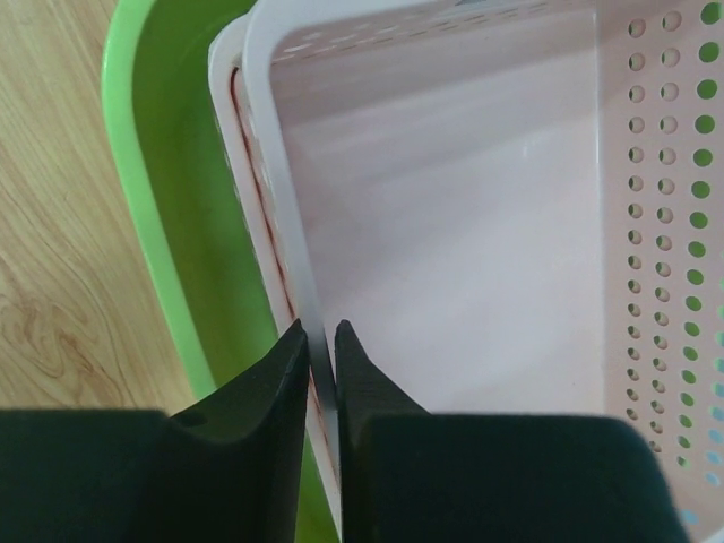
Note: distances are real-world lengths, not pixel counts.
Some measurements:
What is the distance between point (15, 180) and point (686, 110), measured point to point? About 0.293 meters.
Is point (600, 520) nearer than 0.02 meters to the camera or not? Yes or no? No.
From the camera, how far is point (339, 69)? About 0.184 meters.
From the camera, how far is point (15, 180)? About 0.198 meters.
the depth at point (558, 51)? About 0.227 meters.
What's the distance from my viewpoint to point (686, 110)? About 0.220 meters.
How far is point (558, 51) away from point (600, 520)? About 0.241 meters.
